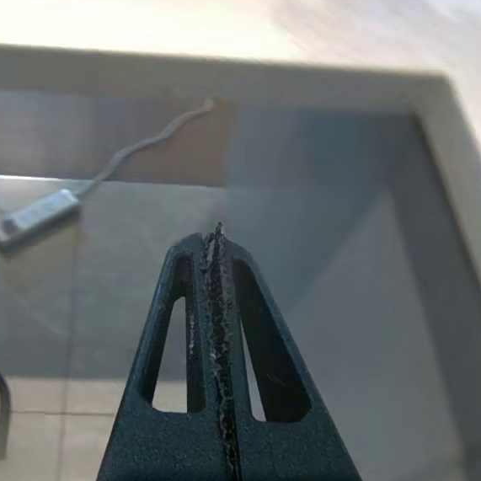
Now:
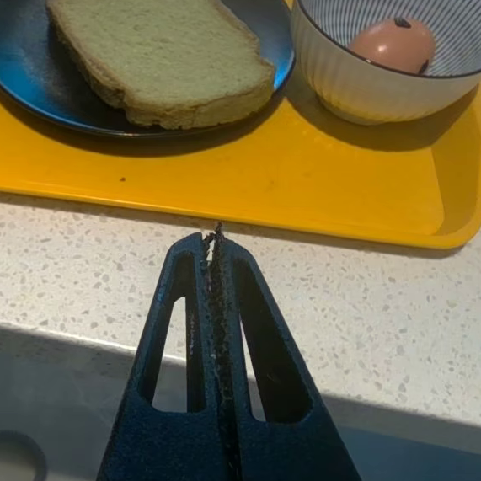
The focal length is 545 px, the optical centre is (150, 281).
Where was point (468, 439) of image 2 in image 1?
[255, 84]
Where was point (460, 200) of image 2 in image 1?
out of view
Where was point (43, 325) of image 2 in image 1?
out of view
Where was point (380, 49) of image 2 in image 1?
out of view
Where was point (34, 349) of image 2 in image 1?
out of view
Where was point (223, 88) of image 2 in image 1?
out of view
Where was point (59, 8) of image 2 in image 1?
out of view
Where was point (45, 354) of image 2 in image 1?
out of view
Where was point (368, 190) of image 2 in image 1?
out of view
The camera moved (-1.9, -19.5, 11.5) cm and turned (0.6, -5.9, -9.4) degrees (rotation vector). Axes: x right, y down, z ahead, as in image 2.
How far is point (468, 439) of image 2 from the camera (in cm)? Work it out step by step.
In image 1: (255, 84)
Lens distortion: too large to triangulate
Estimated depth ≈ 26.0 cm
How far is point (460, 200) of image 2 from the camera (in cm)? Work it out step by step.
In image 1: out of view, so can't triangulate
Estimated depth ≈ 29.7 cm
